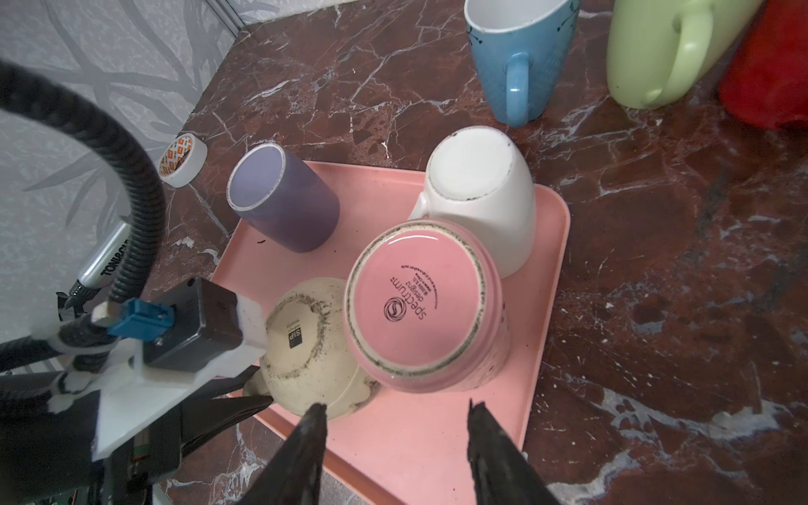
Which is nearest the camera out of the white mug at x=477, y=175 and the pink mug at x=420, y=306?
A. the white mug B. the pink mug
B
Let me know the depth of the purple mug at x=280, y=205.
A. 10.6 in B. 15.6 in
A
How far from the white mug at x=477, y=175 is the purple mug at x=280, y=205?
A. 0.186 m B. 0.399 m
A
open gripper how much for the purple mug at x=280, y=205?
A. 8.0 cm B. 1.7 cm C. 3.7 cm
A
